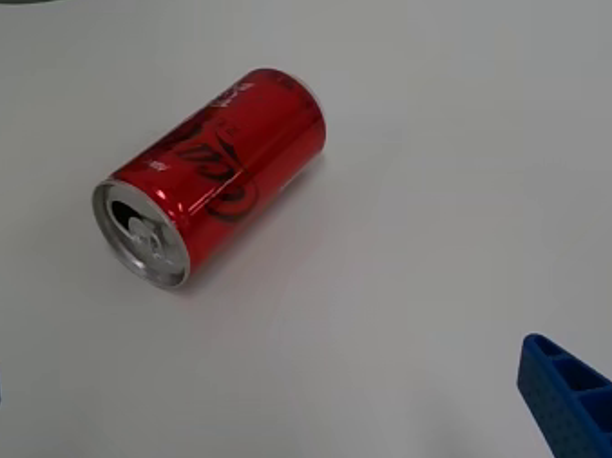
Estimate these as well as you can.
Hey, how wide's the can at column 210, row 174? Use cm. 5cm
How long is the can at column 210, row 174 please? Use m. 0.11m
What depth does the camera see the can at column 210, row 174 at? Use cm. 28cm
